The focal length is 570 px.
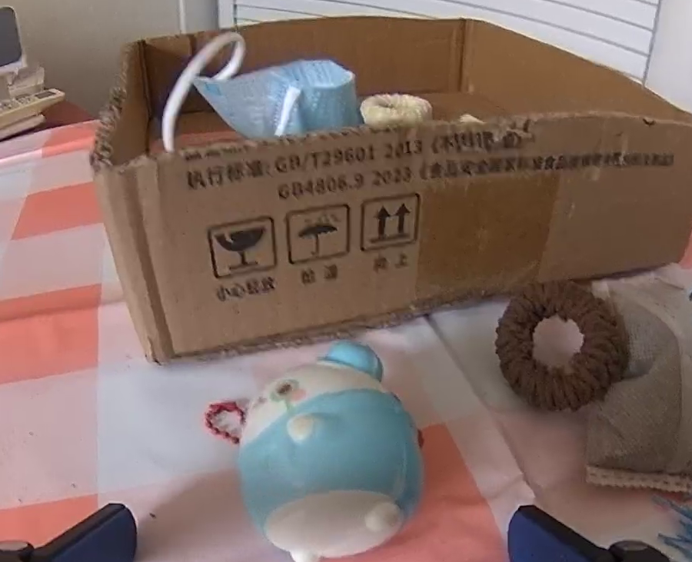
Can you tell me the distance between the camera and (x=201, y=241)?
0.556 ft

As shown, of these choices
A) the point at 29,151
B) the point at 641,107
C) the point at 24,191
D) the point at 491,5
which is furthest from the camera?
the point at 491,5

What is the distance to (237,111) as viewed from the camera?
0.591 feet

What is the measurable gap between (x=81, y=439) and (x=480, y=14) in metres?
0.582

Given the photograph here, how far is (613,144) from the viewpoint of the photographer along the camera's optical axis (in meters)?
0.198

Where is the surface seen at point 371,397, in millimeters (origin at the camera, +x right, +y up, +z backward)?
(6, -27, -130)

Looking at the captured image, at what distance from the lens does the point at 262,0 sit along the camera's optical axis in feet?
2.756

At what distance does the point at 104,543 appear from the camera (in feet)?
0.359

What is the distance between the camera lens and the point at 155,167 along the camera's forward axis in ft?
0.496

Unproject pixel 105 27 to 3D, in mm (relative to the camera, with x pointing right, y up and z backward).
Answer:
(-389, 440, -835)

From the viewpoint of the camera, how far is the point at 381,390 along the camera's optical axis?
0.137 metres

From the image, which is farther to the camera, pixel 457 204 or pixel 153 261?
pixel 457 204

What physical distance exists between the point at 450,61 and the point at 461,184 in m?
0.276

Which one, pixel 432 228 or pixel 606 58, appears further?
pixel 606 58

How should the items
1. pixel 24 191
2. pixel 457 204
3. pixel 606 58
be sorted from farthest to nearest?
pixel 606 58 > pixel 24 191 > pixel 457 204

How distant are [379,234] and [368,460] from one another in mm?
90

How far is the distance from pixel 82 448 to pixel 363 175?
0.124 meters

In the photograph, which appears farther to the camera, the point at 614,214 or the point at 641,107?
the point at 641,107

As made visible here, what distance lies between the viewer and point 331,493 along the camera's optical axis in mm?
116

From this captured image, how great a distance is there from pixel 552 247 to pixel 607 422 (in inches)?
3.17

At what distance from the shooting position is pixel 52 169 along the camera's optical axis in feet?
1.114

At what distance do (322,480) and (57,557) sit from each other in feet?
0.189

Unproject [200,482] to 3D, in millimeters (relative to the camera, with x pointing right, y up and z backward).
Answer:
(-43, -59, -157)
